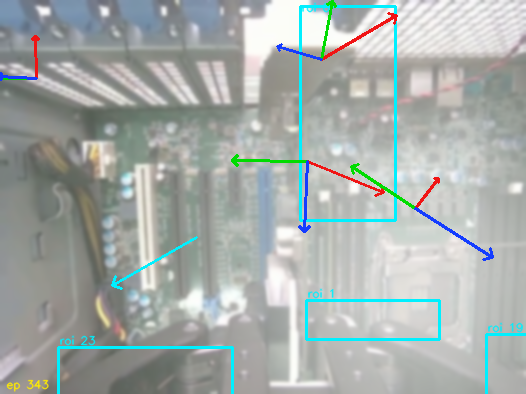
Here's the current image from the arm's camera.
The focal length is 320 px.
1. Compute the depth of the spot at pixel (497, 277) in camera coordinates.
244 millimeters
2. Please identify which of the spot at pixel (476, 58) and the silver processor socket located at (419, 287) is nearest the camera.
the spot at pixel (476, 58)
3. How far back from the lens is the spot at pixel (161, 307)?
232 millimeters
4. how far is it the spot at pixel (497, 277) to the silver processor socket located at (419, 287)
63 millimeters
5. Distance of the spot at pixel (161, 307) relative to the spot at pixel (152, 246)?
49 millimeters
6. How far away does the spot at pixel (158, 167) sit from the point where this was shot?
213 millimeters
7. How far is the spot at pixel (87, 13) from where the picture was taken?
103 millimeters
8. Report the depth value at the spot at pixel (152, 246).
217 millimeters
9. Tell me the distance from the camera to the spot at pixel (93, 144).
198 millimeters
